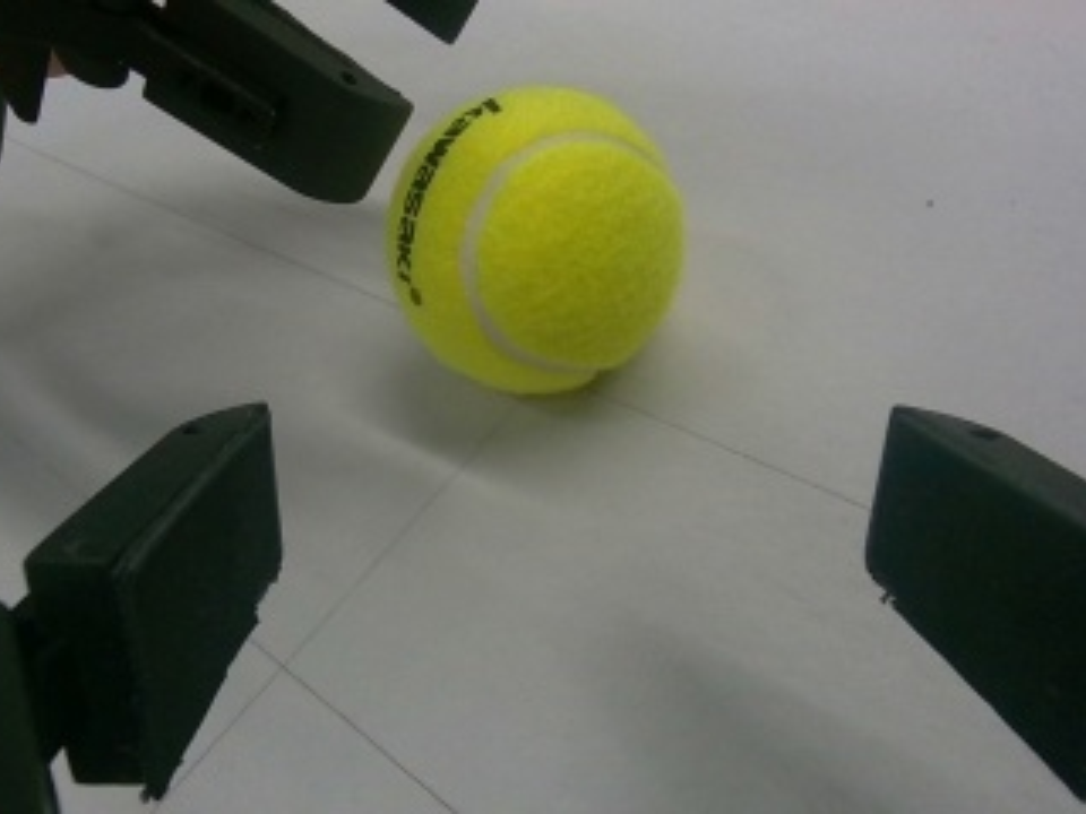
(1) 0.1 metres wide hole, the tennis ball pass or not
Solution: yes
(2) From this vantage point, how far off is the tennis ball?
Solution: 0.138 metres
